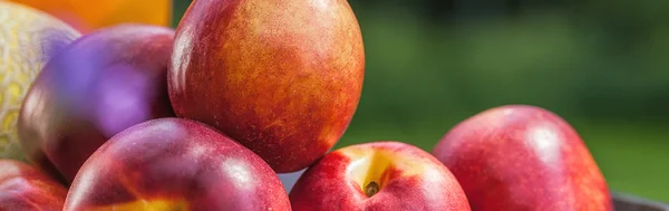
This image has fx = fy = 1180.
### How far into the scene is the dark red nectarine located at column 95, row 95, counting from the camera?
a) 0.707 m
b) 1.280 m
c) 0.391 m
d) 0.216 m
c

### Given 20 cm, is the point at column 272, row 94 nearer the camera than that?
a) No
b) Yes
a

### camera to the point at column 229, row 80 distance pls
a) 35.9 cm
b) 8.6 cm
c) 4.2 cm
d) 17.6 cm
a

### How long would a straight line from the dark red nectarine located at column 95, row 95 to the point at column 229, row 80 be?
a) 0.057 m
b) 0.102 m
a

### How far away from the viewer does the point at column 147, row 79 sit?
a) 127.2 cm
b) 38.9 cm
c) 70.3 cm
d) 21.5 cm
b

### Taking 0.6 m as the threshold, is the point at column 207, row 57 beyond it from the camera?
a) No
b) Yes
a

